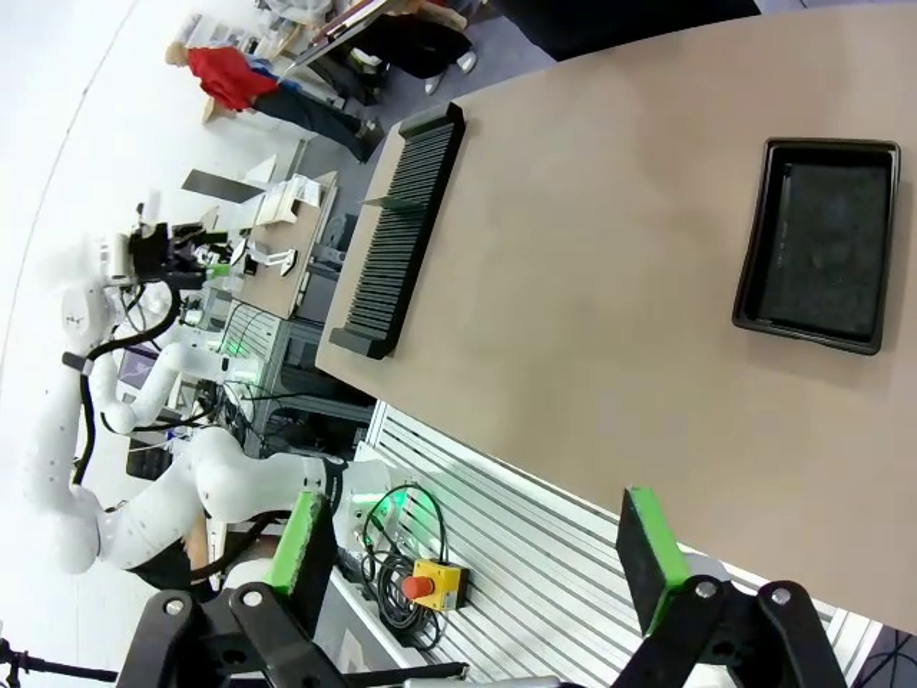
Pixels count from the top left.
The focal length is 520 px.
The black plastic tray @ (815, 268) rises 26 millimeters from the table.
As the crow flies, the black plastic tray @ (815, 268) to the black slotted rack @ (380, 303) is 702 millimeters.
